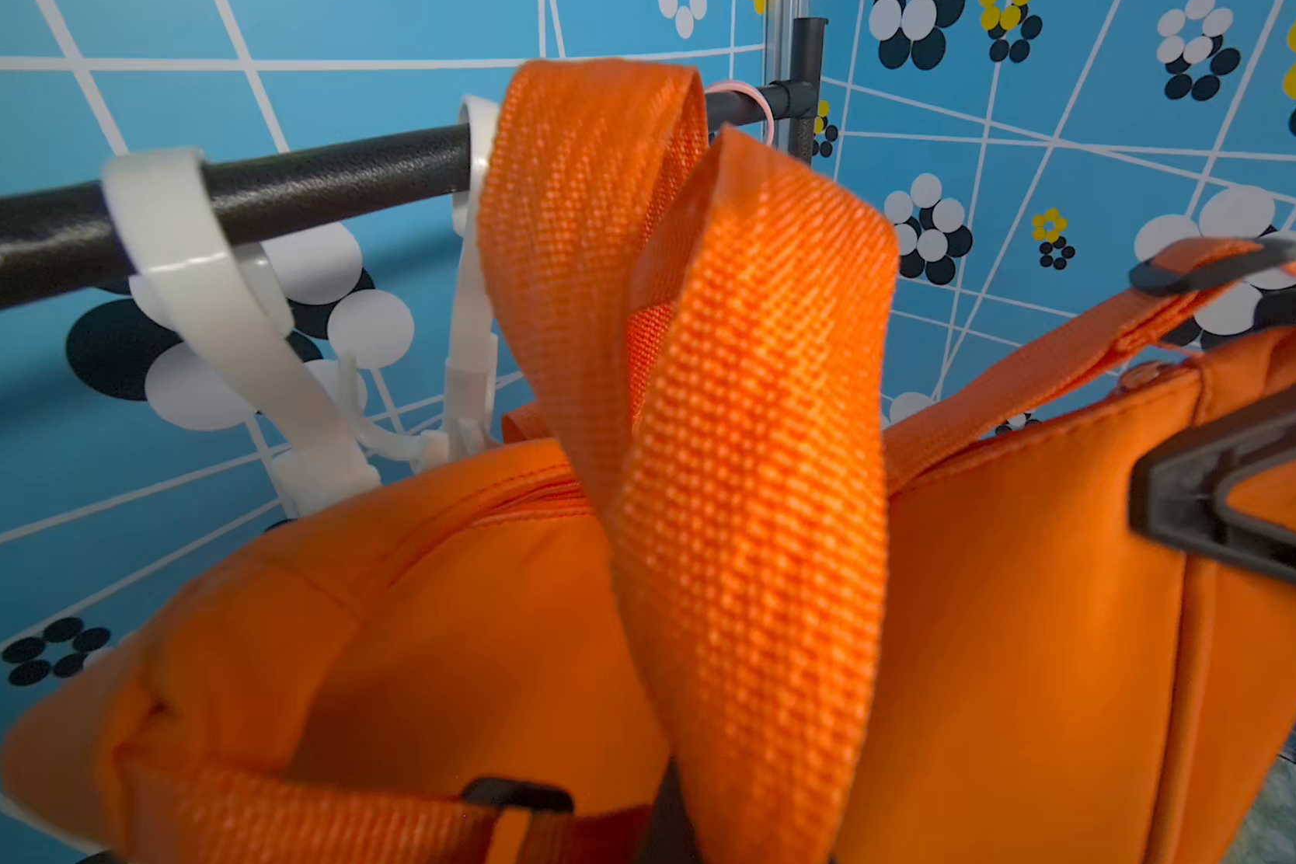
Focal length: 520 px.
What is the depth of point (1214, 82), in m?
0.423
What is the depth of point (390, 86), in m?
0.342
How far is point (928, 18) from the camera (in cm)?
52.7
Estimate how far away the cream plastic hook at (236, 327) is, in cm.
11.5
